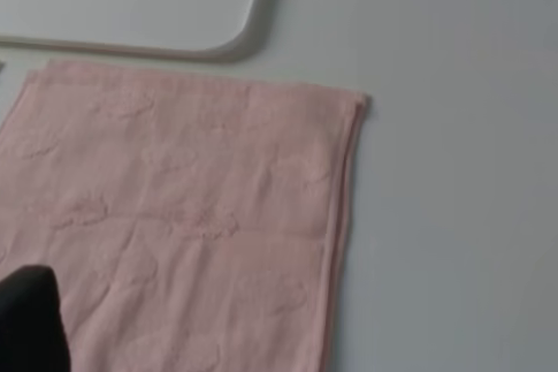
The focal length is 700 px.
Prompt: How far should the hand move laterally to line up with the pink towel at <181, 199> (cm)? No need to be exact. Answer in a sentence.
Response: The left/right gap between the gripper fingers and the pink towel at <181, 199> measures 8 cm to the left.

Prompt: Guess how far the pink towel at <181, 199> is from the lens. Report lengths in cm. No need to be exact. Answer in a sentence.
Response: Looking through the camera, the pink towel at <181, 199> is about 44 cm away.

